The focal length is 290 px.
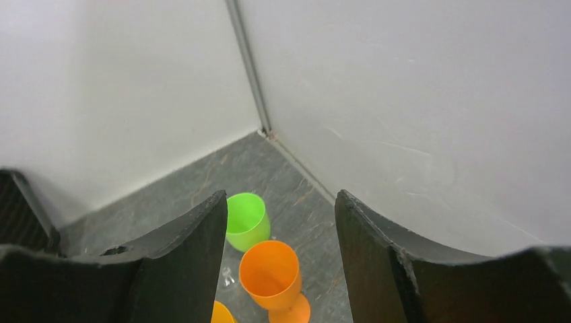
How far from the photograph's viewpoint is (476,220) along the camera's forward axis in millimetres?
359

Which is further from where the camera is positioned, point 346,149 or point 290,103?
point 290,103

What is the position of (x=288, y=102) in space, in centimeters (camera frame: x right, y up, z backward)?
(1.1, 14.7, -71.4)

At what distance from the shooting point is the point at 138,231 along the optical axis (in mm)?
710

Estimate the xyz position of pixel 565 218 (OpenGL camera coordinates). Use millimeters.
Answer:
(257, -51, -264)

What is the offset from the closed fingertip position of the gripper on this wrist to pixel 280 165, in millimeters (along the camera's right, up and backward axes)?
(-8, 8, -632)

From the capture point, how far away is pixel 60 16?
0.577 meters

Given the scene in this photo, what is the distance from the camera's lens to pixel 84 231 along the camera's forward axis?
2.441 ft

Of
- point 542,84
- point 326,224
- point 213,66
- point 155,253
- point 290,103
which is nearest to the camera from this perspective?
point 155,253

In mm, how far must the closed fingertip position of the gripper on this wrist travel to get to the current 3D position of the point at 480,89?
243

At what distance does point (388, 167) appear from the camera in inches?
18.58

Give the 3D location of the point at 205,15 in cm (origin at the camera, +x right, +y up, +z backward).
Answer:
(-19.0, 35.7, -70.1)

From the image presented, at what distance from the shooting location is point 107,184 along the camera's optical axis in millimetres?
802

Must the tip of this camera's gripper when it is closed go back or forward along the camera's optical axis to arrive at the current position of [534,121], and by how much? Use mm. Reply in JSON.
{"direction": "forward", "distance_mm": 98}

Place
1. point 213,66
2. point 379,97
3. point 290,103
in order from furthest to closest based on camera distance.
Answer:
point 213,66
point 290,103
point 379,97

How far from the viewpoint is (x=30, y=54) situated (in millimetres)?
586

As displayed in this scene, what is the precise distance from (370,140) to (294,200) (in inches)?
10.51

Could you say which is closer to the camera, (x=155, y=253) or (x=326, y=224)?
(x=155, y=253)

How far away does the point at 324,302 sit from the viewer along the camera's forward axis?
1.663 ft

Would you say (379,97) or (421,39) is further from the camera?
(379,97)

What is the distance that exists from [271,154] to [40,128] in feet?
1.799

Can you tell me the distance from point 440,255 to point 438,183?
36.3cm

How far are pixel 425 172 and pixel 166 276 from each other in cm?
39.7

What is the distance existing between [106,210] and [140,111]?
288 mm

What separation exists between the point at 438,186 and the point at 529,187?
11.5 cm

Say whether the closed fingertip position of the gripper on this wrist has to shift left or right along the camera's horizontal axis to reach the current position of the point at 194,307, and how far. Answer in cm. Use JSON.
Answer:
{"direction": "left", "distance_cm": 2.7}

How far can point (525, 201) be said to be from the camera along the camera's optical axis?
11.41 inches
